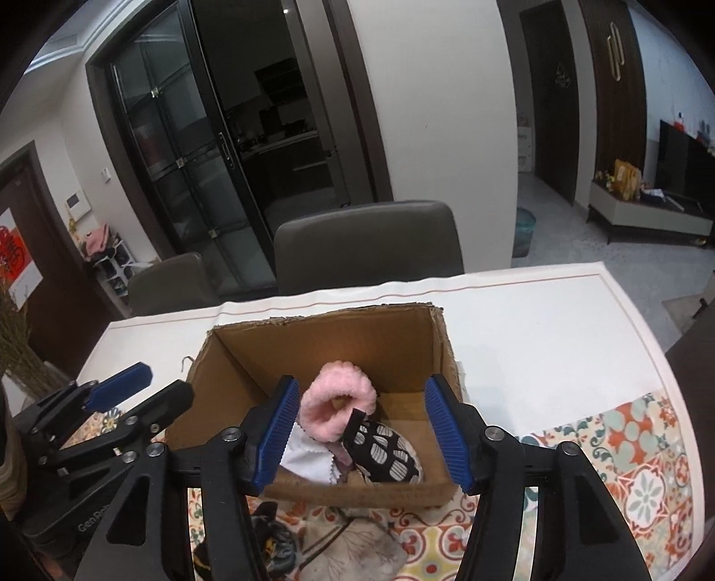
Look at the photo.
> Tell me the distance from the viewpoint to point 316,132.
256.5 centimeters.
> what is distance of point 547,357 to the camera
31.2 centimeters.
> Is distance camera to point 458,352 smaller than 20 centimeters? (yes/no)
No.
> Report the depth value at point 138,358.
50.4 centimeters.
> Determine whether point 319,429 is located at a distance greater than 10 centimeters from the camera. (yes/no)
Yes.
